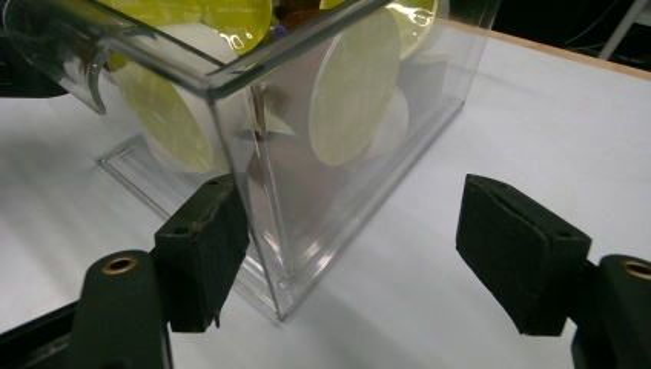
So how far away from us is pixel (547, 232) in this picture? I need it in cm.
6.8 centimetres
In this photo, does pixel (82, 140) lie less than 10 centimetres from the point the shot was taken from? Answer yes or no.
no
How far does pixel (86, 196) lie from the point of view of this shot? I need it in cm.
19.6 centimetres
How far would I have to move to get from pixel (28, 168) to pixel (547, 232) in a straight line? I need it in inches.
10.8 inches
